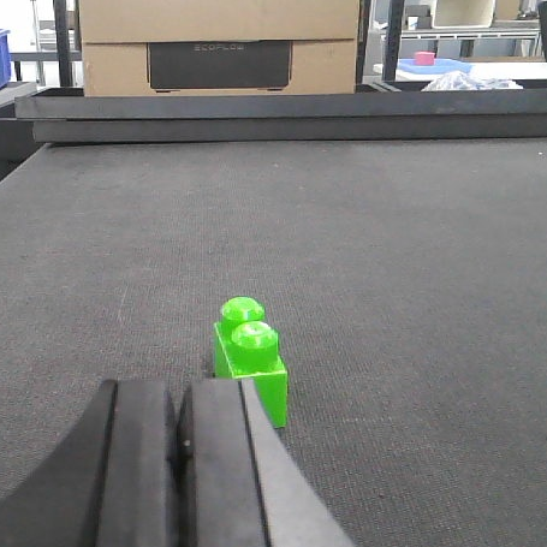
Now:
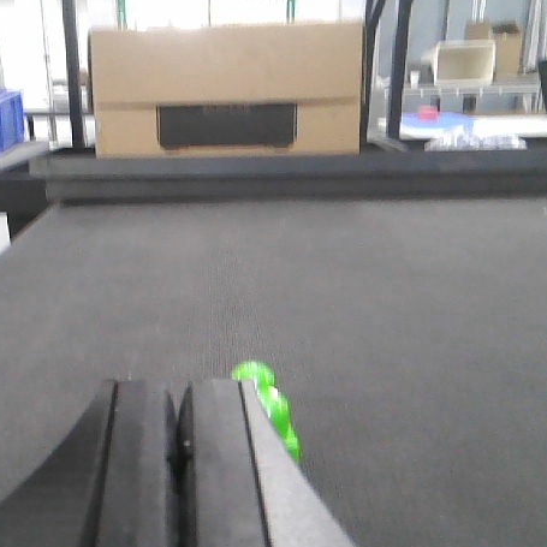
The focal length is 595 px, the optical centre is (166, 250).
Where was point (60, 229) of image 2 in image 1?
[49, 169]
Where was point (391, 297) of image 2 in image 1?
[383, 236]
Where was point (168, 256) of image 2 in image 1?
[159, 197]
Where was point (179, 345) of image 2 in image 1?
[169, 282]
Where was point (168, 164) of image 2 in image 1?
[159, 104]
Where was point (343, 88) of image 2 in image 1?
[340, 27]
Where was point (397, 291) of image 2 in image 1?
[389, 230]
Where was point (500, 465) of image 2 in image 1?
[488, 395]
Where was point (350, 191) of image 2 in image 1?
[344, 133]
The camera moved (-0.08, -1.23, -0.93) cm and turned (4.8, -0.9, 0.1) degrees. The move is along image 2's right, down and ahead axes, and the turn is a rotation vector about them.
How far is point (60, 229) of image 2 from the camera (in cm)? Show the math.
In image 1: (49, 169)
Lens distortion: small
With the camera's turn undone = (49, 169) rotated by (-4.8, 0.9, -0.1) degrees = (59, 220)
Parallax in y = 220 - 229 = -9 px, too small to triangulate
Depth by eye: about 90.4 cm
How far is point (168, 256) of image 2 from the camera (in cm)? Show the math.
In image 1: (159, 197)
Lens distortion: small
With the camera's turn undone = (159, 197) rotated by (-4.8, 0.9, -0.1) degrees = (168, 247)
Parallax in y = 247 - 256 = -9 px, too small to triangulate
Depth by eye: about 76.0 cm
